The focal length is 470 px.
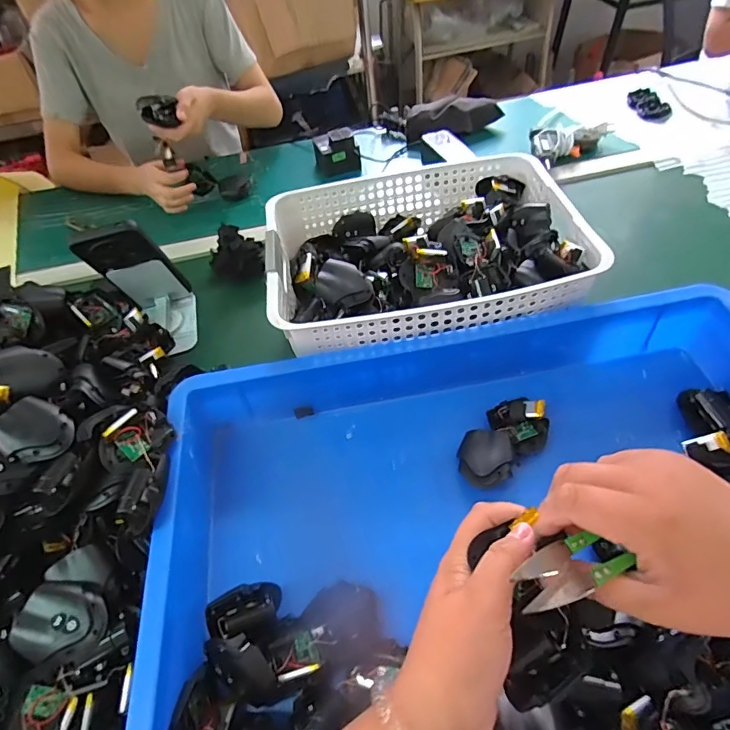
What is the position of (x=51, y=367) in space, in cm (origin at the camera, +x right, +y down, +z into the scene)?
(-30.4, 0.3, 46.1)

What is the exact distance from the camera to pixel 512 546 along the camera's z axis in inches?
9.98

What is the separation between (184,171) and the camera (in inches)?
32.01

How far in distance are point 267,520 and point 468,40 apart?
6.489 feet

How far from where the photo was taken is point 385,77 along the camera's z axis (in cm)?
212.0

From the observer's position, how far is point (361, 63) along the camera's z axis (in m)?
1.667

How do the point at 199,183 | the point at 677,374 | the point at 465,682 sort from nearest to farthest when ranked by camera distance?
the point at 465,682
the point at 677,374
the point at 199,183

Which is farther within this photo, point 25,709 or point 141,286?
point 141,286

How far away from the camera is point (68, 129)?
2.967ft

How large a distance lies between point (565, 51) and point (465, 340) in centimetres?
223.6

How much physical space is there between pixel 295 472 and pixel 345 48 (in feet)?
5.370

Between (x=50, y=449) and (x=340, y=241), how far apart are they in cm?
39.9

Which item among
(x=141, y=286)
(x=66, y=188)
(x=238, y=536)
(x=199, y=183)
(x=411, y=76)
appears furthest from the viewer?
(x=411, y=76)

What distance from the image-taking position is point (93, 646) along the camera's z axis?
1.128 feet

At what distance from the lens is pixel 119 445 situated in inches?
16.24

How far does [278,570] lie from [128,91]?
3.176 feet

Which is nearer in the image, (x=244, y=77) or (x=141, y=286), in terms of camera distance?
(x=141, y=286)

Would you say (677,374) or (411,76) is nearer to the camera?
(677,374)

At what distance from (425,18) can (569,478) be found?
1959 millimetres

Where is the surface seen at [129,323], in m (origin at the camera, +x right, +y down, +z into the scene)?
(-0.270, -0.048, 0.544)

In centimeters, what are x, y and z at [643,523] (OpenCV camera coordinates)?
(12.6, 7.2, 21.4)

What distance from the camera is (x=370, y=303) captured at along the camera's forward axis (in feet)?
1.701

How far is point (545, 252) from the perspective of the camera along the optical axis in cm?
49.8
